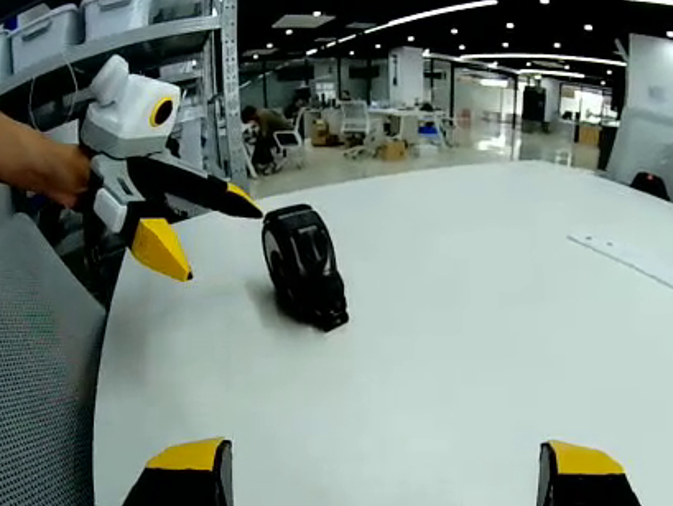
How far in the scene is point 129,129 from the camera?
223 millimetres

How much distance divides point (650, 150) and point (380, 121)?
4121 mm

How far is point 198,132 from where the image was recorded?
3.518ft

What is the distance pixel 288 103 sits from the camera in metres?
5.016

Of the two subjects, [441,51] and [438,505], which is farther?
[441,51]

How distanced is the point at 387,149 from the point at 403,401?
171.30 inches

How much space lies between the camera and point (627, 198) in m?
0.608

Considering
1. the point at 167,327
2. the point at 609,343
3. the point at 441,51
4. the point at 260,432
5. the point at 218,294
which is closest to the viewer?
the point at 260,432

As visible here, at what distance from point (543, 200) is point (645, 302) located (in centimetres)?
35.9

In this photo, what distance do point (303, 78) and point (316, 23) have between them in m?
0.980

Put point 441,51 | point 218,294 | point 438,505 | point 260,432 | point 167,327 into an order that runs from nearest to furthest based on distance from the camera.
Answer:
1. point 438,505
2. point 260,432
3. point 167,327
4. point 218,294
5. point 441,51

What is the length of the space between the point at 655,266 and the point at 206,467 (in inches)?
20.40

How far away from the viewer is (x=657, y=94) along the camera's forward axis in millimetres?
2631

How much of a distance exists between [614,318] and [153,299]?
0.462 meters

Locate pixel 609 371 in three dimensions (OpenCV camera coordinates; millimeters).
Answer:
(200, 87, 189)

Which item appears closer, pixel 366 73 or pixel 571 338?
pixel 571 338

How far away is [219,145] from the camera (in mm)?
1420

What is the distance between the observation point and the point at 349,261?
0.379m

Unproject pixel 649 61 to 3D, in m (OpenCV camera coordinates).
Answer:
(3.844, -2.616, 2.587)

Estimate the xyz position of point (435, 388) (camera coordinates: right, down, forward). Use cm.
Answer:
(6.2, 8.7, 20.7)

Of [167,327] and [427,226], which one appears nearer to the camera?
[167,327]

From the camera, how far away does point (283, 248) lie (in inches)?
11.32

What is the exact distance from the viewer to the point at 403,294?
0.313 metres
